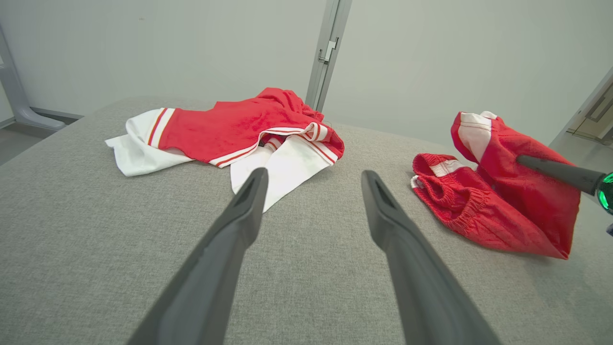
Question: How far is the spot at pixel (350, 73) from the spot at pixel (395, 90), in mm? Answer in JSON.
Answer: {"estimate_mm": 158}

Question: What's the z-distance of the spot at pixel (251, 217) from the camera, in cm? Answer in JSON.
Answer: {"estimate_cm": 8.3}

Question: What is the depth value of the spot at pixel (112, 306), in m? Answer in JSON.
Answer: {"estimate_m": 0.154}

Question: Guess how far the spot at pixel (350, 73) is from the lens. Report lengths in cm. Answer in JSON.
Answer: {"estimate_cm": 70.5}

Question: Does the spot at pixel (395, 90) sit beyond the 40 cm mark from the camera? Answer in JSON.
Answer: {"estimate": true}

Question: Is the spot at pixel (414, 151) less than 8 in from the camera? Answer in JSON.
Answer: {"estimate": false}

